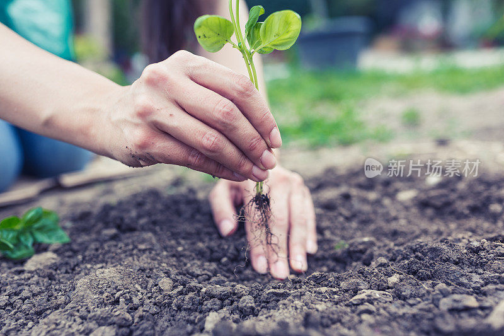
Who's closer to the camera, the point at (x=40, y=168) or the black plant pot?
The point at (x=40, y=168)
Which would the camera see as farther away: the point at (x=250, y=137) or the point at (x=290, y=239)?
The point at (x=290, y=239)
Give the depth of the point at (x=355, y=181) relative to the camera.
About 90.0 centimetres
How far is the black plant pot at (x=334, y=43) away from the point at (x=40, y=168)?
About 191.6 centimetres
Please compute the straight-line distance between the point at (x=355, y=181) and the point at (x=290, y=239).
About 27.4 centimetres
